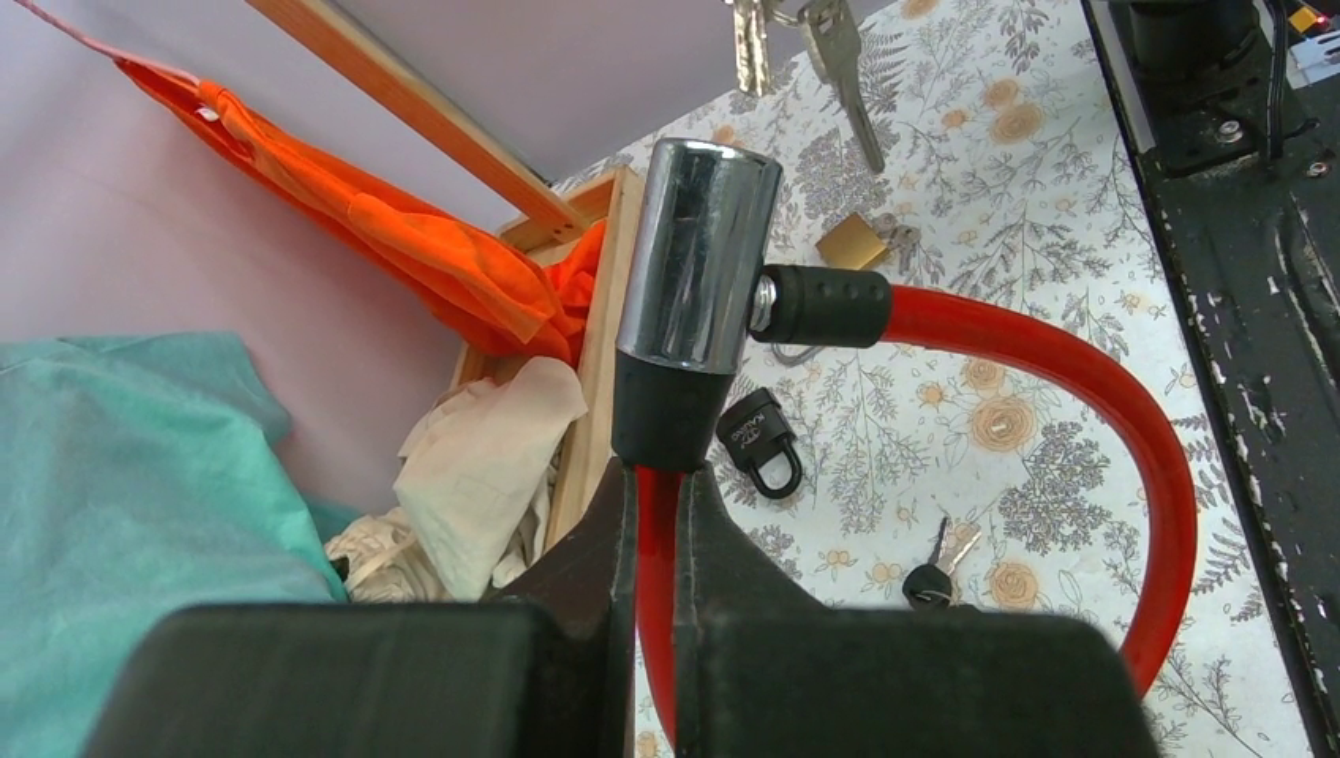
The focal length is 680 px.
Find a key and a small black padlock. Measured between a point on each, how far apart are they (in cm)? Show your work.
Key: at (928, 585), depth ~ 42.0 cm
Small black padlock: at (756, 435), depth ~ 53.8 cm
Gap in the image plane ~ 12.6 cm
Depth gap = 53.8 - 42.0 = 11.8 cm
Total distance = sqrt(gap in the image plane**2 + depth gap**2) = sqrt(12.6**2 + 11.8**2) = 17.3 cm
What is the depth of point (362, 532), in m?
0.644
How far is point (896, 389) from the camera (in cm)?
50.7
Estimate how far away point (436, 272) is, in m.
0.475
